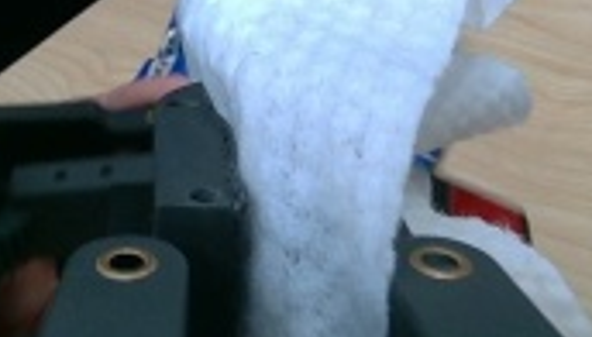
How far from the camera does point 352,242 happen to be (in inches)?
3.10

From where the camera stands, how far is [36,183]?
15.6 centimetres

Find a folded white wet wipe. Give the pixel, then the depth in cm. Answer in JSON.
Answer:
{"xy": [335, 135], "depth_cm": 8.2}

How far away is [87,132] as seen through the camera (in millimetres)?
171

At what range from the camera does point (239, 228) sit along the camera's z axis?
0.272ft

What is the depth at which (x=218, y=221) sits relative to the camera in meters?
0.080

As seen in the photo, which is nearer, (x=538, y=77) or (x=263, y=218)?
(x=263, y=218)

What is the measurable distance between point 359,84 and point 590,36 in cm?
26.7

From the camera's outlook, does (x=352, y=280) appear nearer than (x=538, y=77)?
Yes

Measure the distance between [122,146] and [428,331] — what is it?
12.0cm

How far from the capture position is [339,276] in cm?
7.9

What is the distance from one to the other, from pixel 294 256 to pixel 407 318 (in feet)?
0.050

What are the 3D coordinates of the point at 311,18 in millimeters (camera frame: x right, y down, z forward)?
(2, -18, 92)

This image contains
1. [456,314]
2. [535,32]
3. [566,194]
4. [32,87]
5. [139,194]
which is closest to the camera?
[456,314]

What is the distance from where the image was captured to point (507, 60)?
32.8 centimetres

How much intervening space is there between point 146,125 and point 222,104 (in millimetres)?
85

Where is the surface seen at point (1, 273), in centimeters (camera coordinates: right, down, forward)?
(-6.2, 2.2, 15.2)

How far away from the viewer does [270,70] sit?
0.088 m
